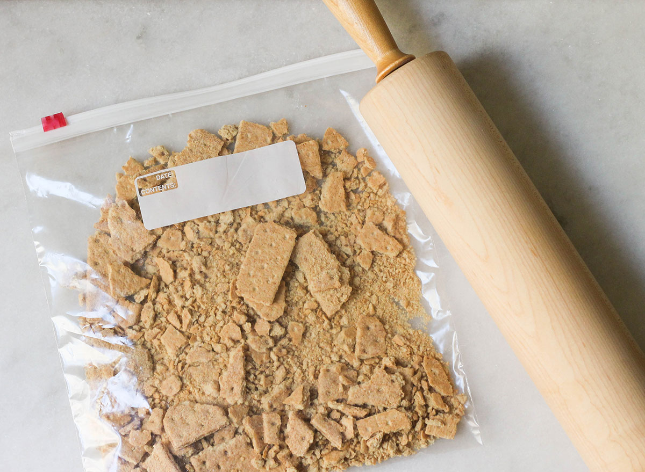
Question: What is the maximum extent of the large cracker shard at pixel column 322, row 272?
A: 2.8cm B: 5.8cm
Answer: B: 5.8cm

Question: Any idea how wide the whole graham cracker piece at pixel column 265, row 262 is?
A: 2.9cm B: 1.7cm C: 8.2cm D: 4.8cm
Answer: A: 2.9cm

Question: How long would the white label on bag at pixel column 220, row 184 be if I held it up to a ruler?
A: 24.8cm B: 12.0cm C: 5.8cm D: 51.1cm
Answer: B: 12.0cm

Question: Width of the large cracker shard at pixel column 322, row 272 please.
A: 1.3cm B: 2.6cm
Answer: B: 2.6cm

Question: Estimate the actual length of the whole graham cracker piece at pixel column 265, row 262.
A: 3.1cm B: 5.7cm
Answer: B: 5.7cm

